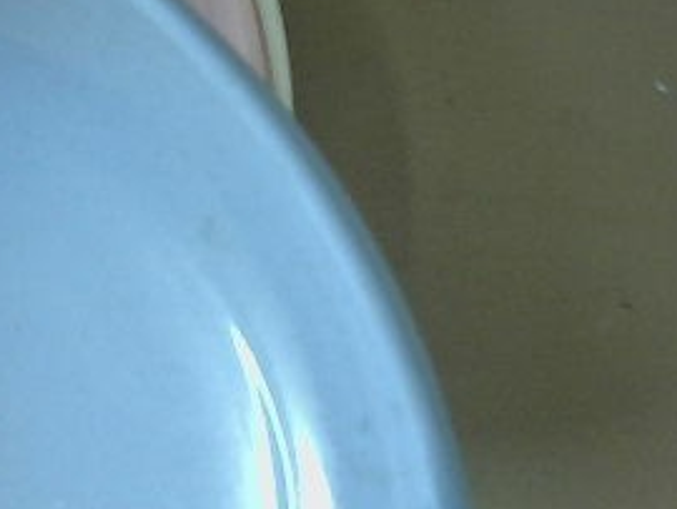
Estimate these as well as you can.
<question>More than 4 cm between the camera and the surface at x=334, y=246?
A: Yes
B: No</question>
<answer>A</answer>
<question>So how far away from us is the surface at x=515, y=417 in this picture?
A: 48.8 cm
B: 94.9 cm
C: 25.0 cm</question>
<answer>C</answer>
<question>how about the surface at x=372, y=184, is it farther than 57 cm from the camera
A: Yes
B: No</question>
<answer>B</answer>
